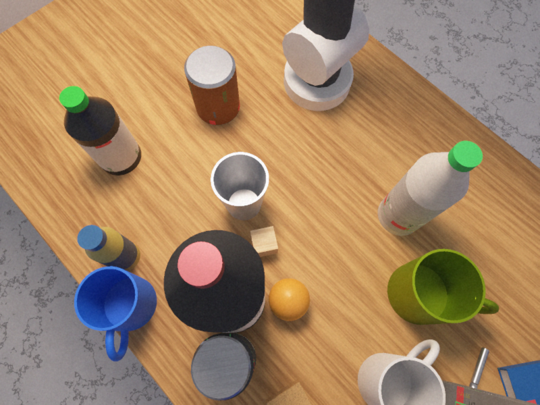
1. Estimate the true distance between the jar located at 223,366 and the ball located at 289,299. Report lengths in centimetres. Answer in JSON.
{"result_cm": 13.8}
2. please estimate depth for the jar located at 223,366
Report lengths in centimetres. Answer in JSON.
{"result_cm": 39.2}
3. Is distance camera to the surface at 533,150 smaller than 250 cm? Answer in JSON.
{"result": true}
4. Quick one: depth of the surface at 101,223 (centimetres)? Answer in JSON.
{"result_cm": 59.1}
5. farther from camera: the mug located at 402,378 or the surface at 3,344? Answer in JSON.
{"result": "surface at 3,344"}
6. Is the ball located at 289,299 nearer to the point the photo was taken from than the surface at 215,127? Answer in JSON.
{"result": true}
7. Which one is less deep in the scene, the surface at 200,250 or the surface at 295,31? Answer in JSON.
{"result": "surface at 200,250"}
